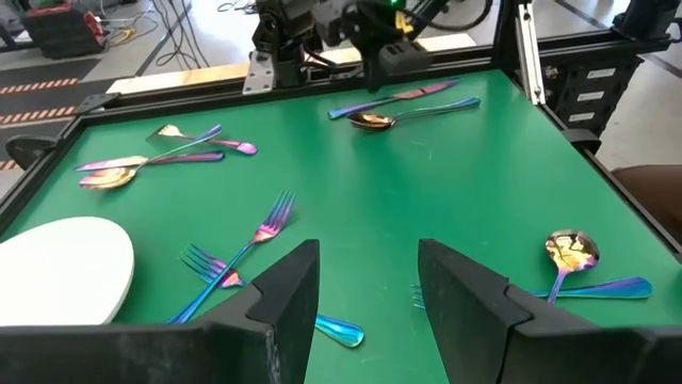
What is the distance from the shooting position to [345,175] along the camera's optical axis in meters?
0.44

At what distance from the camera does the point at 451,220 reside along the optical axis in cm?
37.2

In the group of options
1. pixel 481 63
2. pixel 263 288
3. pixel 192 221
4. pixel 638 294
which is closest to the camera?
pixel 263 288

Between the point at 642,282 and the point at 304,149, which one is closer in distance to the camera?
the point at 642,282

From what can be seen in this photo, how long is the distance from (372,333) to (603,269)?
0.22 metres

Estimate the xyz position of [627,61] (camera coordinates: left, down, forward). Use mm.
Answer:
(-484, -229, 583)

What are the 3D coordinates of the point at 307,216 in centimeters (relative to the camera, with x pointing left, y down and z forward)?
(4.2, 2.4, 40.1)

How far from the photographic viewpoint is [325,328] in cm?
30.2

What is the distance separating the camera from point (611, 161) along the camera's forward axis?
1.56 meters

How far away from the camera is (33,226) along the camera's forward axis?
0.44m

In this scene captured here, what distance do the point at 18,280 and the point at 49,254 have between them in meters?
0.03

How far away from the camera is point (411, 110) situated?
52.4 cm

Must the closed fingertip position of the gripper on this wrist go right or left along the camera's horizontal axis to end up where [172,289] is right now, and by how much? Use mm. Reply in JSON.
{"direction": "left", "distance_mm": 185}

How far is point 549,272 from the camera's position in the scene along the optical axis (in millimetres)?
316

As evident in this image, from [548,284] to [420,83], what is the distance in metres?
0.39

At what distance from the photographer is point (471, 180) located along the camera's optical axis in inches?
16.11

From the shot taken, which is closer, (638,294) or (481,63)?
(638,294)

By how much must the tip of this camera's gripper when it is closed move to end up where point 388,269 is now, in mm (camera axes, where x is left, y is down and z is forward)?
(-34, 53, 230)

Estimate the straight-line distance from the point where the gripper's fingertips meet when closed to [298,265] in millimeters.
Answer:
35

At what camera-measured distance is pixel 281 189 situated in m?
0.44

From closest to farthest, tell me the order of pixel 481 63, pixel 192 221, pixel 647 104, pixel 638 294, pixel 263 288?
pixel 263 288 < pixel 638 294 < pixel 192 221 < pixel 481 63 < pixel 647 104

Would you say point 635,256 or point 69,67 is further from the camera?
point 69,67

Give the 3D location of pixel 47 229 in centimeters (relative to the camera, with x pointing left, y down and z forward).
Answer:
(33.8, 3.9, 38.9)

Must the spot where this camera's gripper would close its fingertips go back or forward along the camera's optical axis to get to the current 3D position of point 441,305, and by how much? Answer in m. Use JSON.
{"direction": "back", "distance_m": 0.022}

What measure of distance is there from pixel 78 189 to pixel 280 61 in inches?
13.87

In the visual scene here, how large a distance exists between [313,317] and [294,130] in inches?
18.08

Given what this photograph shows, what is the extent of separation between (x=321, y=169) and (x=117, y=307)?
0.27 metres
